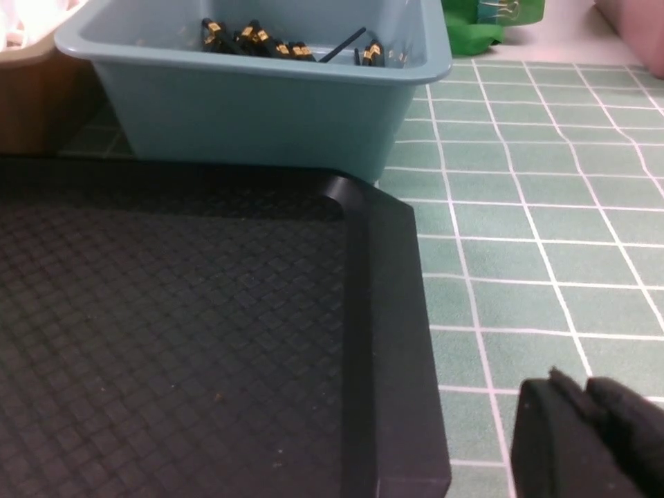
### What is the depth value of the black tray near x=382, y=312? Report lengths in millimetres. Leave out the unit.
308

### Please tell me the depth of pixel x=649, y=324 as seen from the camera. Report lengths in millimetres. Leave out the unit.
350

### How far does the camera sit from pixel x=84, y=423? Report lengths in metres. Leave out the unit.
0.279

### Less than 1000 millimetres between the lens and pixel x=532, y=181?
yes

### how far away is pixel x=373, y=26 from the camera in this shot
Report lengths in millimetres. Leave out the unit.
618

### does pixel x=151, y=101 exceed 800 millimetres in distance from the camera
no

